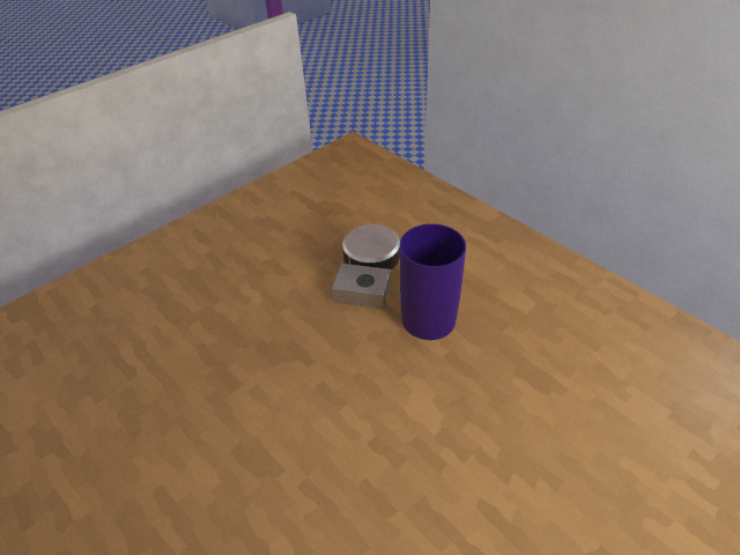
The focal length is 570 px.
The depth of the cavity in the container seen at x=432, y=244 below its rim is 5.2 inches.
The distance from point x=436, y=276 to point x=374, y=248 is 7.3 inches.
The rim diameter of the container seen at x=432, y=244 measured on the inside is 2.9 inches.
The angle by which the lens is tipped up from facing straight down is 46 degrees.
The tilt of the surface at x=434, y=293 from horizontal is 89 degrees.
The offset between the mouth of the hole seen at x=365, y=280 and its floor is 0.6 inches.
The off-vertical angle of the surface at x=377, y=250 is 90 degrees.
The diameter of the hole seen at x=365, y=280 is 1.0 inches.
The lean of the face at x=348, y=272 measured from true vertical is 90 degrees.
